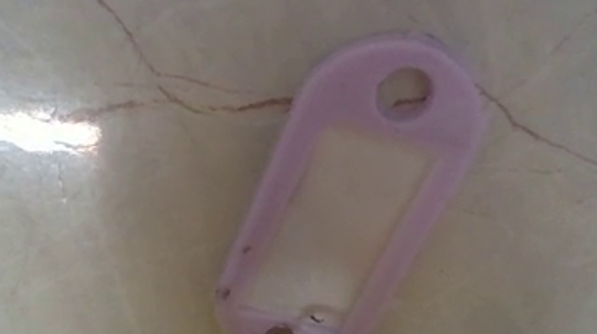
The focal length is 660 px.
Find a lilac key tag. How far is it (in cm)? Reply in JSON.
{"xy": [370, 160], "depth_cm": 7.9}
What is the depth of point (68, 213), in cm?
8.3
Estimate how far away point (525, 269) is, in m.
0.09
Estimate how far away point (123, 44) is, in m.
0.07
